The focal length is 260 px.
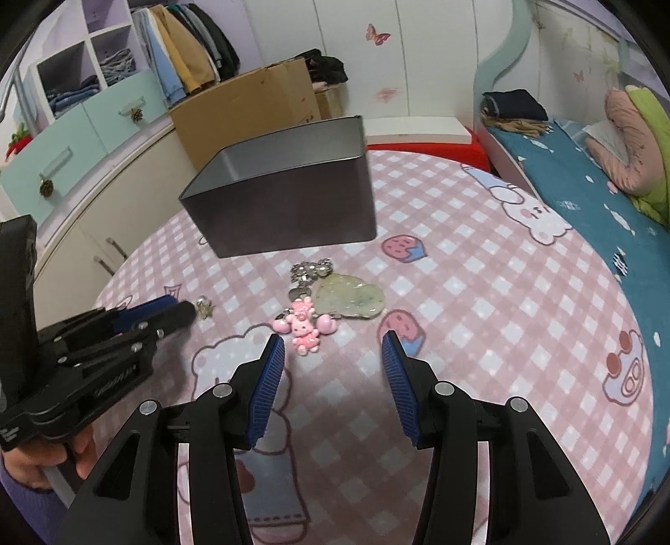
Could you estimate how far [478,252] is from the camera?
165 mm

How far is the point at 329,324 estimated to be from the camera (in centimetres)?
15.1

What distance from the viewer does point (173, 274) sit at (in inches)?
8.89

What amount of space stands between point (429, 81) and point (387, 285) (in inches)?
57.04

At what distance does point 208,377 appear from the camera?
14.9 centimetres

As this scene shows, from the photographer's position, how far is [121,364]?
0.293 feet

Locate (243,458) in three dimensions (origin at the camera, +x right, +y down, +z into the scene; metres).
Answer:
(-0.048, 0.099, 0.113)

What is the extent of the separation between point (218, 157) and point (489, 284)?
0.26m

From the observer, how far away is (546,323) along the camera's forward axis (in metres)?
0.12

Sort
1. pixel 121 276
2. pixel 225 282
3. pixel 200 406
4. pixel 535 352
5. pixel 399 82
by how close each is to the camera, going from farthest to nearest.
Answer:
pixel 399 82 > pixel 121 276 > pixel 225 282 > pixel 535 352 > pixel 200 406

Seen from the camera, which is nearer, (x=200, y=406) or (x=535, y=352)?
(x=200, y=406)

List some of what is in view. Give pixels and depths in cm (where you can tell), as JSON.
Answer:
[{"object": "pale green heart pendant", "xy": [352, 297], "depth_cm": 15.6}, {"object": "pink bear charm", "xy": [304, 324], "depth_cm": 15.8}, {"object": "blue sheet", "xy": [586, 167]}]

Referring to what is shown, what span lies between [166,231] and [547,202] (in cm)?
96.6

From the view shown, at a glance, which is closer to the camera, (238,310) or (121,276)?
(238,310)

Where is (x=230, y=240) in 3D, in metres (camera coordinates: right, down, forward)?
(-0.083, -0.032, 0.203)

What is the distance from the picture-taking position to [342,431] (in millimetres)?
116

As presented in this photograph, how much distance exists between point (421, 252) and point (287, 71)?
0.82 metres

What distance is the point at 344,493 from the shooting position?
0.09 metres
